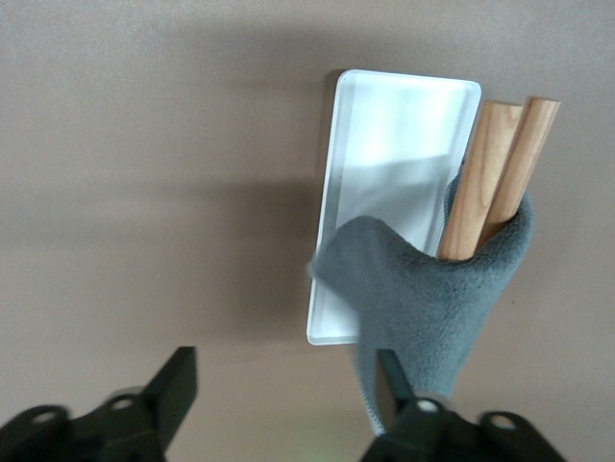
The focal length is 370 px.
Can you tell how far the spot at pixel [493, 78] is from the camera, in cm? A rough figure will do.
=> Looks like 27 cm.
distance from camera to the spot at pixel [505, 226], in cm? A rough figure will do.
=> Estimated at 20 cm.
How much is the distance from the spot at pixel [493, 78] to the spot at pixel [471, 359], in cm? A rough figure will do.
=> Just about 29 cm.
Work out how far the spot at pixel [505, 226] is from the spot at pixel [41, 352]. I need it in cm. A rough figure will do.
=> They're about 36 cm apart.
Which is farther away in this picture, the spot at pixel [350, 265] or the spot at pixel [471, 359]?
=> That would be the spot at pixel [471, 359].
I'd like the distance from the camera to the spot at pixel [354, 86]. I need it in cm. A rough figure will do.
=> Somewhere near 25 cm.
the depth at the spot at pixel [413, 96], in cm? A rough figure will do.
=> 26 cm.
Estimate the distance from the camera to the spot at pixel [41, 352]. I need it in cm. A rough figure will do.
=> It's about 31 cm away.
